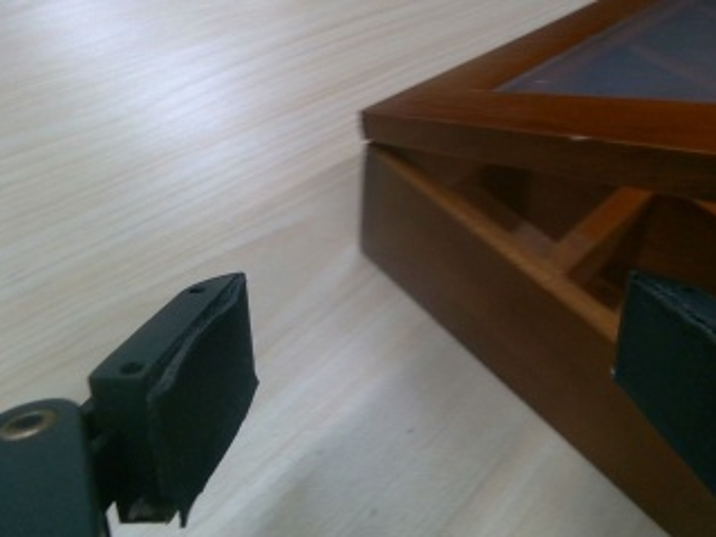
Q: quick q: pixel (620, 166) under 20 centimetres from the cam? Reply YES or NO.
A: YES
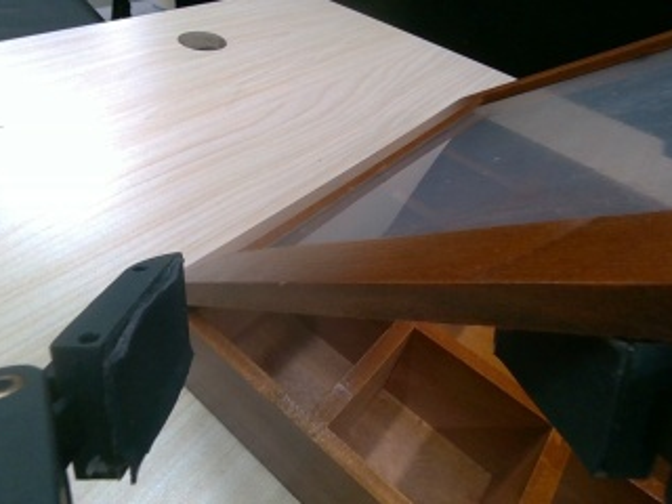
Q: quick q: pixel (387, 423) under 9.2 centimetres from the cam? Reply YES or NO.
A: NO
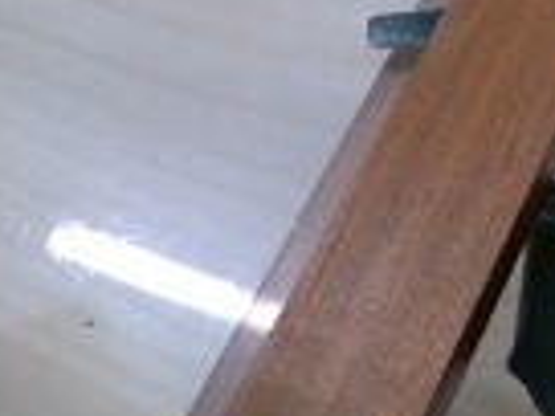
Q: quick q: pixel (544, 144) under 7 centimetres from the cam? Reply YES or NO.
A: NO
